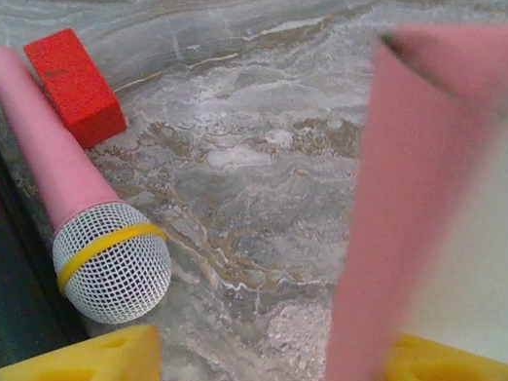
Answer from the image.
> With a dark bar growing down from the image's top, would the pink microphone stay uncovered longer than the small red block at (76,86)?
yes
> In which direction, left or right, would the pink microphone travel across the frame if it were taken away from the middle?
left
